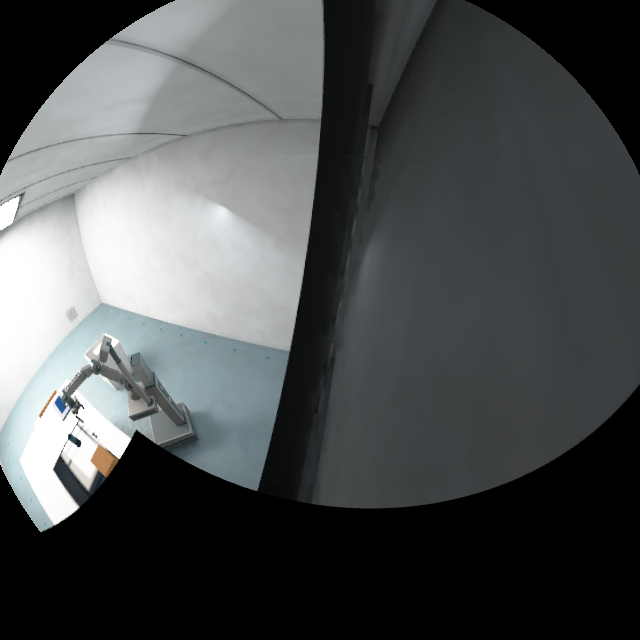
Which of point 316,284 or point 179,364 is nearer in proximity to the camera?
point 316,284

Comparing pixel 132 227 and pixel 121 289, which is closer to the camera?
pixel 132 227

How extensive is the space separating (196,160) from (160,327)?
2.932 metres

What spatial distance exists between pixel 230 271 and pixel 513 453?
2806mm

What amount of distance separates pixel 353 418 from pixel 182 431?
1.996 m

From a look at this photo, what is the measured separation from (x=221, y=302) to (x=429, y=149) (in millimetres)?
2995

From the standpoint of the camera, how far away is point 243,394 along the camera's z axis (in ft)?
8.059

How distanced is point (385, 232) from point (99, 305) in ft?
21.486

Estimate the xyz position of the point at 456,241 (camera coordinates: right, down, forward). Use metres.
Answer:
(0.180, -0.104, 0.226)

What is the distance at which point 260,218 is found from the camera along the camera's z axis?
2032mm

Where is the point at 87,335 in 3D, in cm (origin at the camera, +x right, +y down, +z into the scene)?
(-501.7, 33.4, 255.4)

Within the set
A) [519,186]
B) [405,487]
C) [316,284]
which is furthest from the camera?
[405,487]

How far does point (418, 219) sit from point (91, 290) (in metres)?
6.534

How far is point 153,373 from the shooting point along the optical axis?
55.15 inches

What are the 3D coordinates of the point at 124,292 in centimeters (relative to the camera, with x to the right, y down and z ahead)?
(-409.8, -57.6, 306.9)

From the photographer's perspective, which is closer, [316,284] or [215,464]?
[316,284]

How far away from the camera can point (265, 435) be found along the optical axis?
207.1 cm

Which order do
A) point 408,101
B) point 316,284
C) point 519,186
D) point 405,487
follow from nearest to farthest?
point 316,284, point 519,186, point 405,487, point 408,101

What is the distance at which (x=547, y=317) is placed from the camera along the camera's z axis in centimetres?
8.3

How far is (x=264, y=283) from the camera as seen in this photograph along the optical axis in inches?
99.11

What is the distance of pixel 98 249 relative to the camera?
2.500 metres

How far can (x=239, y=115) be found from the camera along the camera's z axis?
3.765ft

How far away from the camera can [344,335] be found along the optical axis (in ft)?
6.791
